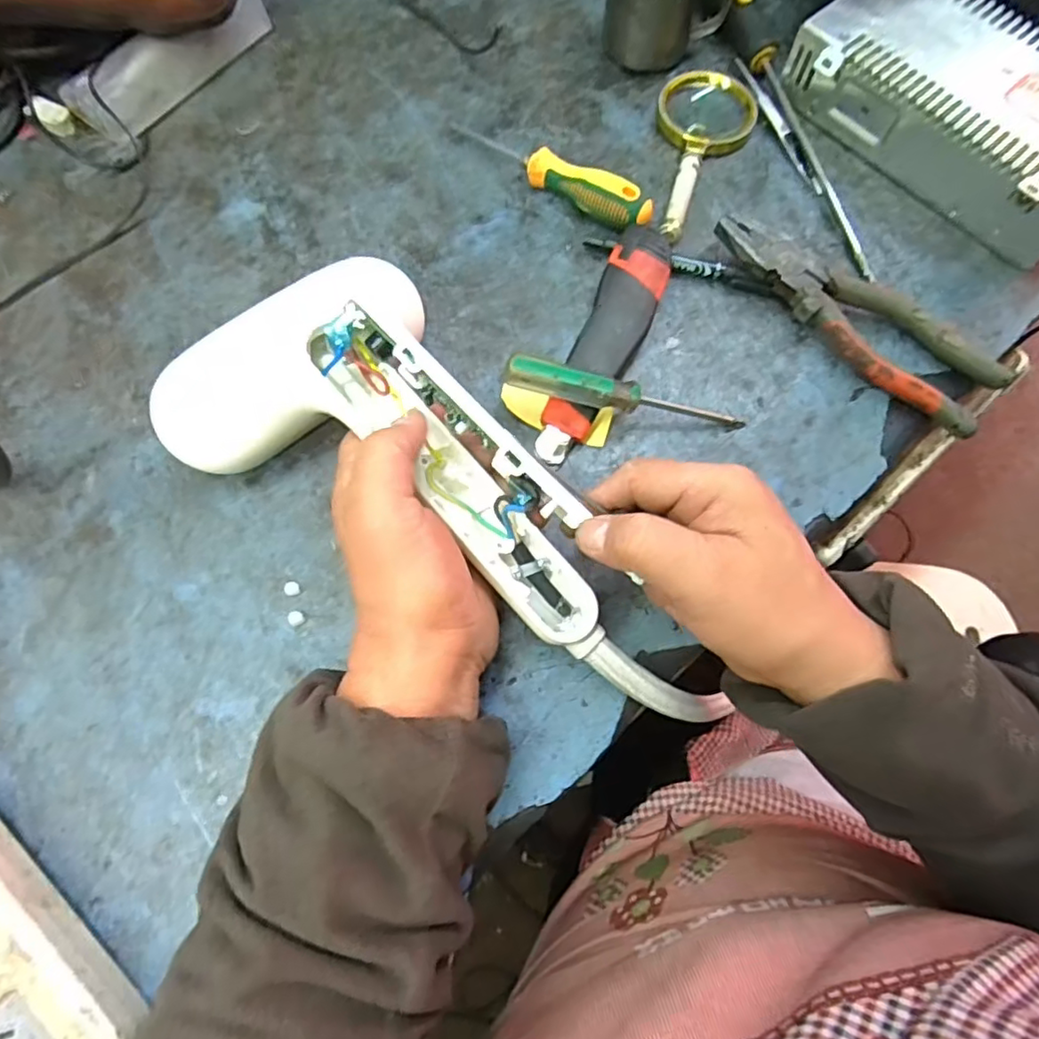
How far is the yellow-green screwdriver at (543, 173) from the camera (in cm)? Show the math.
Edges: (455, 126), (650, 222)
True size parallel to the image plane ≈ 14.6 cm
Size in pixels = √((650 - 455)² + (222 - 126)²) = 217 px
Focal length ≈ 630 px
Depth = focal length · true size / size in pixels = 630 · 14.6 / 217 = 42.4 cm
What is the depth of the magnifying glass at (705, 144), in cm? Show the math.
Edges: (753, 97), (659, 230)
True size parallel to the image plane ≈ 11.2 cm
Size in pixels = √((753 - 659)² + (230 - 97)²) = 163 px
Depth = focal length · true size / size in pixels = 630 · 11.2 / 163 = 43.3 cm
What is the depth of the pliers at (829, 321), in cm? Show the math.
Edges: (724, 216), (984, 388)
True size parallel to the image plane ≈ 19.4 cm
Size in pixels = √((984 - 724)² + (388 - 216)²) = 312 px
Depth = focal length · true size / size in pixels = 630 · 19.4 / 312 = 39.2 cm
